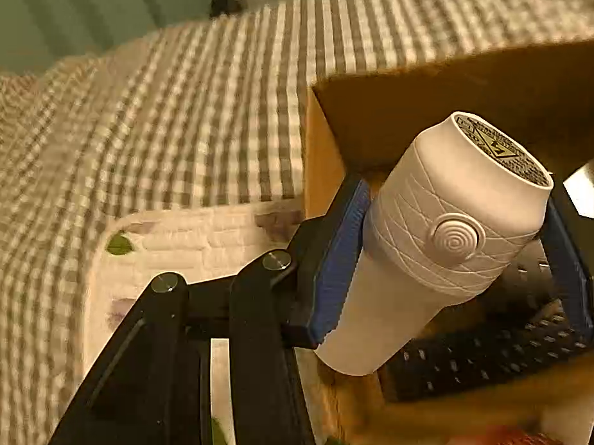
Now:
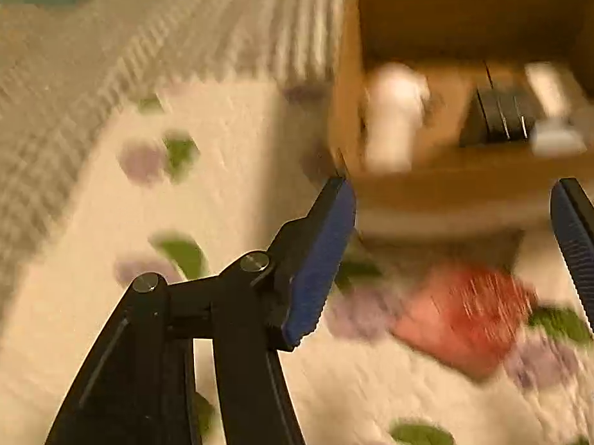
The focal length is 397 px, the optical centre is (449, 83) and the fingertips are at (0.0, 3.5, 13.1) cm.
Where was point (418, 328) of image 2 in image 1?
out of view
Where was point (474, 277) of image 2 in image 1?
[500, 439]
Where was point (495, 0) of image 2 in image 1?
[499, 86]
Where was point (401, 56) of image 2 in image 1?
[391, 161]
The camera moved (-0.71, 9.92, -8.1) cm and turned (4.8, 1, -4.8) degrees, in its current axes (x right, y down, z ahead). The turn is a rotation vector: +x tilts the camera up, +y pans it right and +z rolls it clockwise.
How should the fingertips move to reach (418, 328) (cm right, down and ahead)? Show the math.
Same point in image 1: out of view, so can't triangulate
Depth by eye ≈ 20.2 cm
Right of the camera ≈ -1.8 cm
Down from the camera ≈ 14.5 cm
From the fingertips = (right, down, depth) - fingertips = (-1.8, 14.5, 20.2) - (0.0, 3.5, 13.1) = (-1.8, 11.0, 7.1) cm
Between the fingers? no
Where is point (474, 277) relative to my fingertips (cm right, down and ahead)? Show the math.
Same point in image 1: (500, 439)
Lens distortion: too large to triangulate
Depth by eye ≈ 22.6 cm
Right of the camera ≈ 1.6 cm
Down from the camera ≈ 12.1 cm
From the fingertips = (right, down, depth) - fingertips = (1.6, 12.1, 22.6) - (0.0, 3.5, 13.1) = (1.6, 8.6, 9.5) cm
Between the fingers? no
